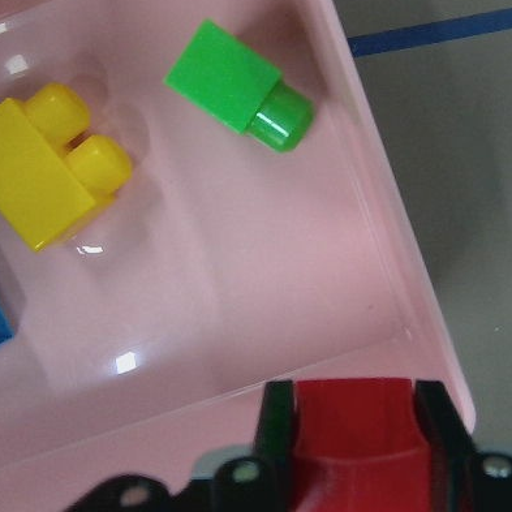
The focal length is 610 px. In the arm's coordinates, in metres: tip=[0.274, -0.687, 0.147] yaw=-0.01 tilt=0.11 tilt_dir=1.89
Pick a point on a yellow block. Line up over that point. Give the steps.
Yellow block: at (47, 186)
Going straight down, the gripper lands at: (353, 417)
Error right in the image ≈ -0.135 m
Error up in the image ≈ 0.065 m
Image right, in the arm's axes = (cos(yaw), sin(yaw)) = (cos(-0.01), sin(-0.01)) = (1.000, -0.010)
Image up, in the arm's axes = (-sin(yaw), cos(yaw)) = (0.010, 1.000)
Move = error right · image right + error up · image up = -0.135 · (1.000, -0.010) + 0.065 · (0.010, 1.000) = (-0.134, 0.066) m
Goal = tip + move = (0.274, -0.687) + (-0.134, 0.066) = (0.140, -0.621) m
Distance to move = √((-0.134)² + 0.066²) = 0.149 m
Lined up before the move (within 0.02 m)? 0.149 ≥ 0.02, so no
